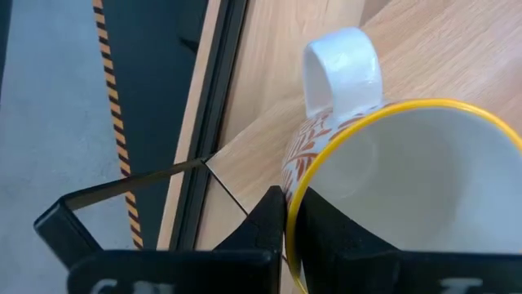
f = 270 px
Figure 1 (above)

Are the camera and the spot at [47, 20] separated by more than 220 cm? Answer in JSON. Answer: {"result": false}
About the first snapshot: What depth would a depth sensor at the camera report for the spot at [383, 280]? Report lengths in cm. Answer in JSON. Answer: {"result_cm": 4.0}
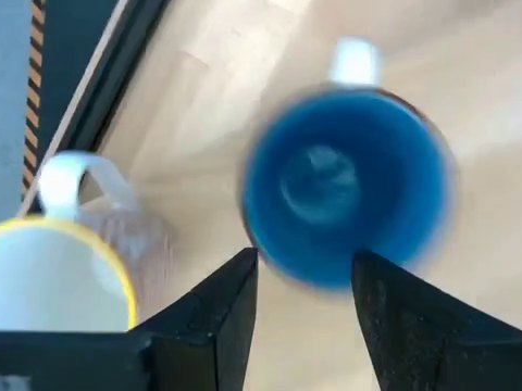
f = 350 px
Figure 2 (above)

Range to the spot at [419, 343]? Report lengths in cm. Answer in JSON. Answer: {"result_cm": 6.5}
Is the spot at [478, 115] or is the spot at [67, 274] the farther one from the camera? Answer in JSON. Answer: {"result": "spot at [478, 115]"}
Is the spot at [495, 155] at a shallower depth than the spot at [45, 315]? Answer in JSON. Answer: {"result": false}
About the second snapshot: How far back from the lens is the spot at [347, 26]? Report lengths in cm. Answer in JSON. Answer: {"result_cm": 28.4}
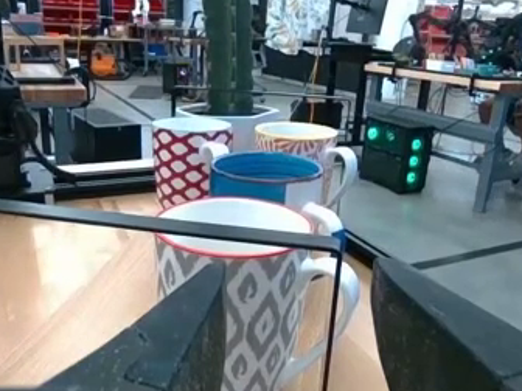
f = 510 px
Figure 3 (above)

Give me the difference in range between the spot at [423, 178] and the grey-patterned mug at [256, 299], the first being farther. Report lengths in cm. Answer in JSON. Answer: {"result_cm": 323.8}
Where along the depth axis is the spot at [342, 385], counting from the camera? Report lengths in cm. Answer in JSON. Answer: {"result_cm": 37.3}
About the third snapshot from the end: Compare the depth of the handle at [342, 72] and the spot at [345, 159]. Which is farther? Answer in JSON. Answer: {"result": "spot at [345, 159]"}
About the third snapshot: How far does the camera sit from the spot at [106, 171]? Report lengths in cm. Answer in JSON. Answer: {"result_cm": 77.5}
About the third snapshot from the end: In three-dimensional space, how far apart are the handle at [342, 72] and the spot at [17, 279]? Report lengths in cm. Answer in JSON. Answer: {"result_cm": 177.6}
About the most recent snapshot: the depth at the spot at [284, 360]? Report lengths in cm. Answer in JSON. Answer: {"result_cm": 27.3}
